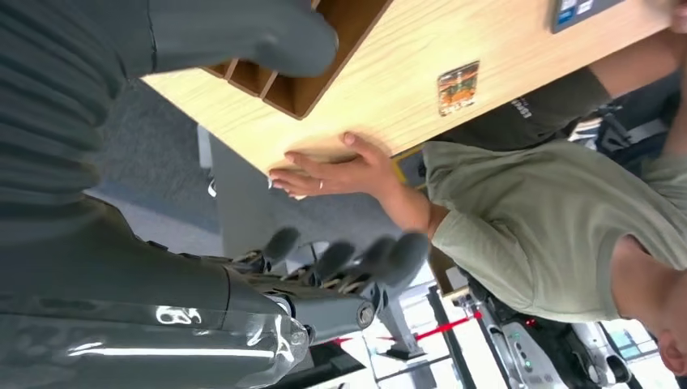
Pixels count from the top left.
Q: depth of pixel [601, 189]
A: approx. 71.4 cm
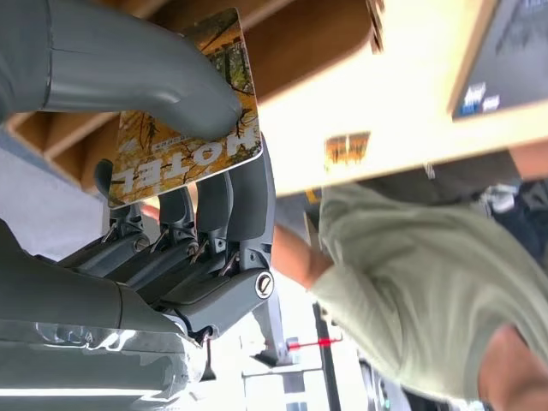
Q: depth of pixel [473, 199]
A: approx. 82.2 cm
